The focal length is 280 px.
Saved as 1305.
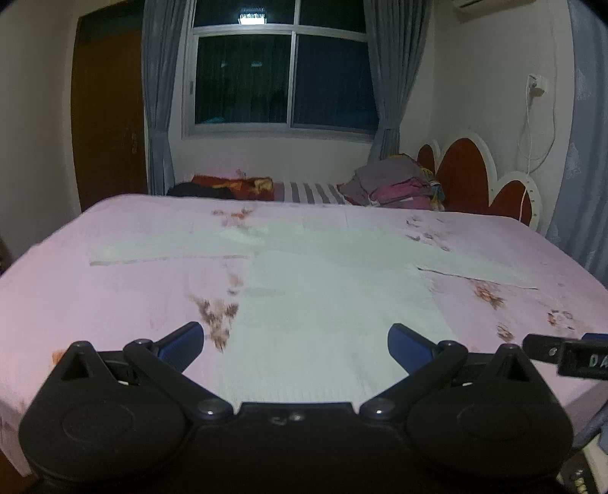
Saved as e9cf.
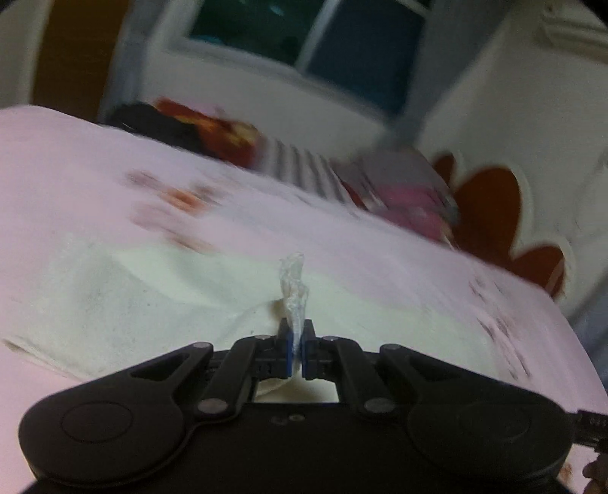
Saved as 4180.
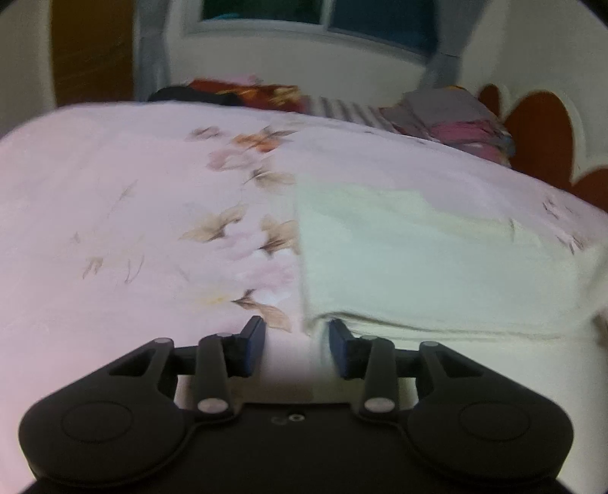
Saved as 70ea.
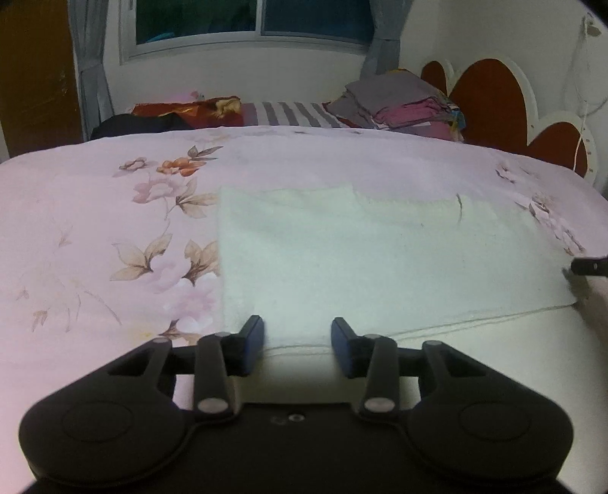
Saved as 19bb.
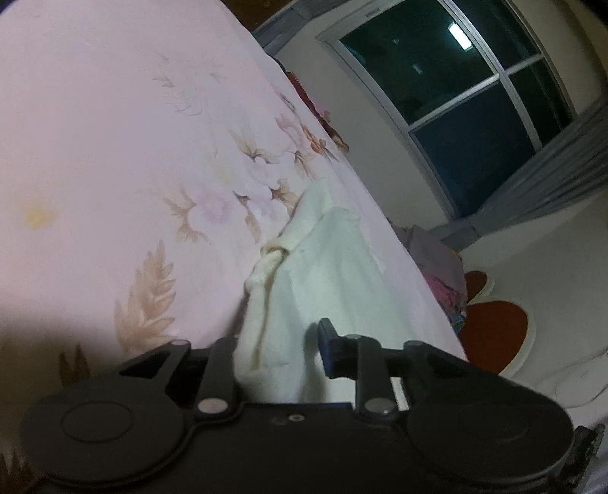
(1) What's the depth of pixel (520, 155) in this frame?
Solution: Looks like 1.49 meters.
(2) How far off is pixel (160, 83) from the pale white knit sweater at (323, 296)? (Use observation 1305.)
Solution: ~2.19 meters
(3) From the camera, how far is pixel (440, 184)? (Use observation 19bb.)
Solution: Depth: 1.79 meters.
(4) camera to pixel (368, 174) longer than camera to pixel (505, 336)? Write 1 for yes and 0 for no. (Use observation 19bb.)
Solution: 1
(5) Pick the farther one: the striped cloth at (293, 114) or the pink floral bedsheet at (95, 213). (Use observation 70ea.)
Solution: The striped cloth is further.
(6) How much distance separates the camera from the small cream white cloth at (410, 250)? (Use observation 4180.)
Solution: It's about 0.22 meters away.
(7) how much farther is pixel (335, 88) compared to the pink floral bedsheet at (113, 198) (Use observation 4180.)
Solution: I'd say 1.39 meters.
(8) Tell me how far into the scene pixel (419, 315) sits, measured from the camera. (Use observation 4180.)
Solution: 0.18 meters from the camera.
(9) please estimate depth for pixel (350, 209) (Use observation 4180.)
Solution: Somewhere near 0.25 meters.
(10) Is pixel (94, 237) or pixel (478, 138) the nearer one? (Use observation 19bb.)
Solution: Pixel (94, 237) is nearer.
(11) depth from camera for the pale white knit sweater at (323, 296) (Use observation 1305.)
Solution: About 0.50 meters from the camera.
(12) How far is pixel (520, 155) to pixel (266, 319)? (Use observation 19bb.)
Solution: Around 2.29 meters, point to point.
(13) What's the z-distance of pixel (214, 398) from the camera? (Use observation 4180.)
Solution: 0.06 meters from the camera.
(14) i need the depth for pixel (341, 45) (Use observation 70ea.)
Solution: 1.47 meters.
